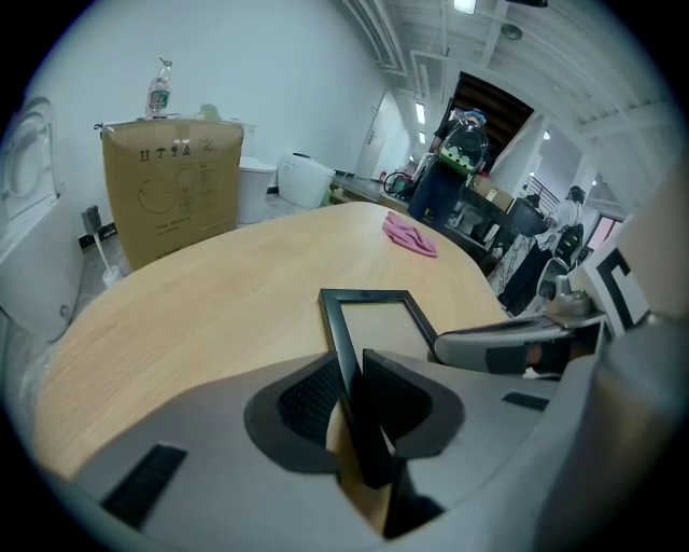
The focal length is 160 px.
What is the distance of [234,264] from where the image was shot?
0.483ft

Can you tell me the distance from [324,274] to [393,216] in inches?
15.19

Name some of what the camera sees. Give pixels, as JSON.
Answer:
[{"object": "cardboard box", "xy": [171, 183]}]

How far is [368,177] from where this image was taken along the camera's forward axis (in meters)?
3.646

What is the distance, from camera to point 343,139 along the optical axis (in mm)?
2101

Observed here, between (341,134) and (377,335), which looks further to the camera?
(341,134)

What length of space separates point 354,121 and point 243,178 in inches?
91.41

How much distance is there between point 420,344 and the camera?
0.433ft

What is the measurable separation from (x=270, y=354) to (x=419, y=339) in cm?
12.4

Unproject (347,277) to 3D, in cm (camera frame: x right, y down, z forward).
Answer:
(0.0, 0.6, 19.3)

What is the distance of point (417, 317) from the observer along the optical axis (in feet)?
0.484

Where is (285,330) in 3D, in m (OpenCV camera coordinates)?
(-0.048, 0.044, 0.117)

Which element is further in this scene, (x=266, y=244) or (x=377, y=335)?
(x=266, y=244)

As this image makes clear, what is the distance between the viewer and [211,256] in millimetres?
143

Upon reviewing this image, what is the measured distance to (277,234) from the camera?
21.5 cm

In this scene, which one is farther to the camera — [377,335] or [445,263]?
[445,263]

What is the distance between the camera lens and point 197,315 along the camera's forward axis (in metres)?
0.096

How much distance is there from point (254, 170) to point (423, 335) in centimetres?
113.0
